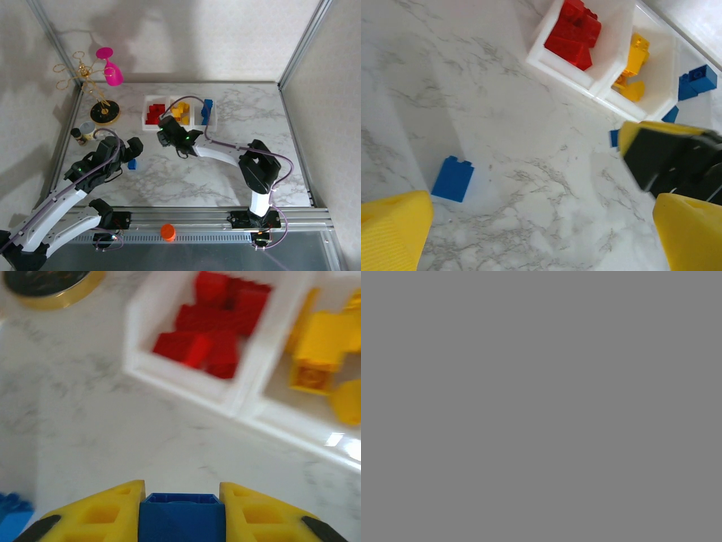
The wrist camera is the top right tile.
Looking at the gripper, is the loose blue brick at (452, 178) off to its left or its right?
left
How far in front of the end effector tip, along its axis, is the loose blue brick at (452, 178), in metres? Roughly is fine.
0.10
